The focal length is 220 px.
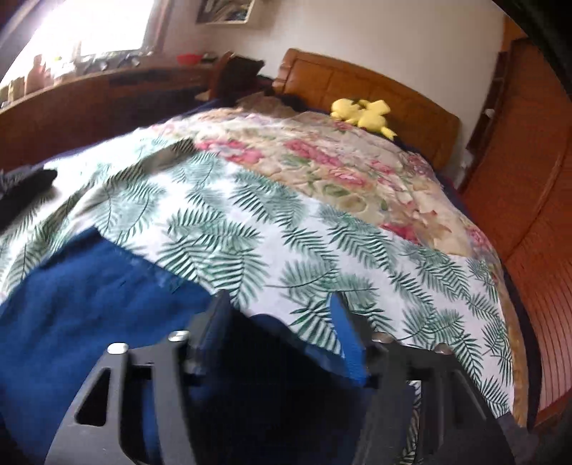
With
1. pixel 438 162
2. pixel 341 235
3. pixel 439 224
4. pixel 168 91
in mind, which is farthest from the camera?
pixel 438 162

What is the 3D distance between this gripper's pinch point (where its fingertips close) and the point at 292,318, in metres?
0.15

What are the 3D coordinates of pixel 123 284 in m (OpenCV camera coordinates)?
(-0.189, 0.057, 0.213)

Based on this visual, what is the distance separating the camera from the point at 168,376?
0.170 ft

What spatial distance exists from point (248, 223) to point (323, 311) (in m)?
0.20

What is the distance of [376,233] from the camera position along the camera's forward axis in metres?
0.45

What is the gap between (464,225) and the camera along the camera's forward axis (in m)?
0.54

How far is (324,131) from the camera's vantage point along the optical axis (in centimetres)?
111.7

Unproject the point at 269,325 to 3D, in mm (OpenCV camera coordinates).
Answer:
(-11, 100, 236)

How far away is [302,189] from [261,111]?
2.891ft

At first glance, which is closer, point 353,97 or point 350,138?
point 350,138

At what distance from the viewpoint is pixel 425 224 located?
0.56 m

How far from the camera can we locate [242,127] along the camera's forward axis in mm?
824

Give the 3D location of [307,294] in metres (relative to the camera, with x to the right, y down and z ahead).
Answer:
(0.038, 0.078, 0.294)

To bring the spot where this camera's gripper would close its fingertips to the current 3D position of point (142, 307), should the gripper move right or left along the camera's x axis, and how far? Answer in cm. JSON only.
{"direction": "left", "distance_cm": 15.6}

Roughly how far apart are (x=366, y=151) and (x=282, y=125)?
1.531ft

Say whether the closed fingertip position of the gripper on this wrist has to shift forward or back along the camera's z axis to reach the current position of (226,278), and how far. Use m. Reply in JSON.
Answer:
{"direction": "forward", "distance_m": 0.154}

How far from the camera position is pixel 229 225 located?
0.36 m

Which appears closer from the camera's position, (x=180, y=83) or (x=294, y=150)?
(x=294, y=150)

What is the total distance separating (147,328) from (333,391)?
20.7 cm

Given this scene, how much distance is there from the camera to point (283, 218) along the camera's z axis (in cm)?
41.4

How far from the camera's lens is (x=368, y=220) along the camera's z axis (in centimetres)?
49.4

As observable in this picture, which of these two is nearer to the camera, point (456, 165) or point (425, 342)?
point (425, 342)

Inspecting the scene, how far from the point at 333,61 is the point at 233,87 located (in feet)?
2.69

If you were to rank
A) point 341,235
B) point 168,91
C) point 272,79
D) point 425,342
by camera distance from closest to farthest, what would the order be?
1. point 425,342
2. point 341,235
3. point 168,91
4. point 272,79

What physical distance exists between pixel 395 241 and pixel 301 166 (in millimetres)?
348

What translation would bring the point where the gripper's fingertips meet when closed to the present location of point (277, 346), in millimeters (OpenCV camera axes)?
(-3, 80, 85)
